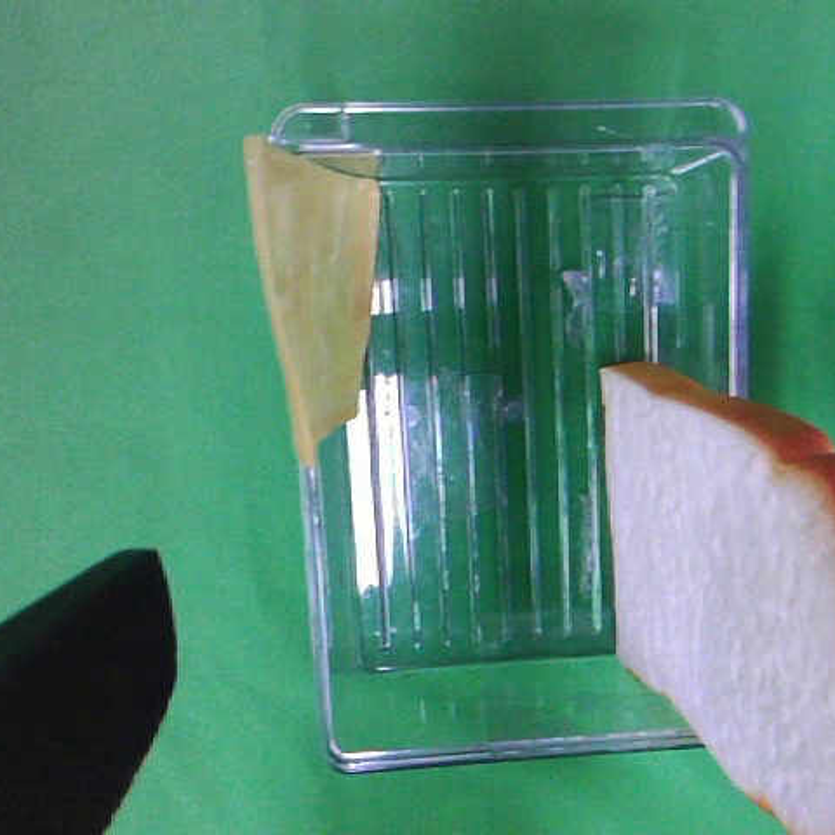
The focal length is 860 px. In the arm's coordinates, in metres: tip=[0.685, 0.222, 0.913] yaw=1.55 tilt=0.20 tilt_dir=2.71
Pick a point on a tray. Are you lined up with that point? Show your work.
Tray: at (562, 242)
Where the gripper would land: (465, 378)
Offset right in the picture ≈ 0.033 m
Offset up in the picture ≈ 0.048 m
Picture right, in the arm's axes = (cos(yaw), sin(yaw)) = (cos(1.55), sin(1.55)) = (0.021, 1.000)
Picture up, in the arm's axes = (-sin(yaw), cos(yaw)) = (-1.000, 0.021)
Move = offset right × picture right + offset up × picture up = 0.033 × (0.021, 1.000) + 0.048 × (-1.000, 0.021) = (-0.047, 0.034) m
Target = tip + move = (0.685, 0.222) + (-0.047, 0.034) = (0.638, 0.256) m
Distance to move = √((-0.047)² + 0.034²) = 0.058 m
Lined up (within 0.02 m)? 0.058 ≥ 0.02, so no
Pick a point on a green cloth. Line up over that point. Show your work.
Green cloth: at (129, 425)
Where the gripper would land: (465, 378)
Offset right in the picture ≈ -0.113 m
Offset up in the picture ≈ -0.017 m
Picture right, in the arm's axes = (cos(yaw), sin(yaw)) = (cos(1.55), sin(1.55)) = (0.021, 1.000)
Picture up, in the arm's axes = (-sin(yaw), cos(yaw)) = (-1.000, 0.021)
Move = offset right × picture right + offset up × picture up = -0.113 × (0.021, 1.000) + (-0.017) × (-1.000, 0.021) = (0.015, -0.113) m
Target = tip + move = (0.685, 0.222) + (0.015, -0.113) = (0.700, 0.109) m
Distance to move = √(0.015² + (-0.113)²) = 0.114 m
Lined up to begin with (within 0.02 m)? 0.114 ≥ 0.02, so no
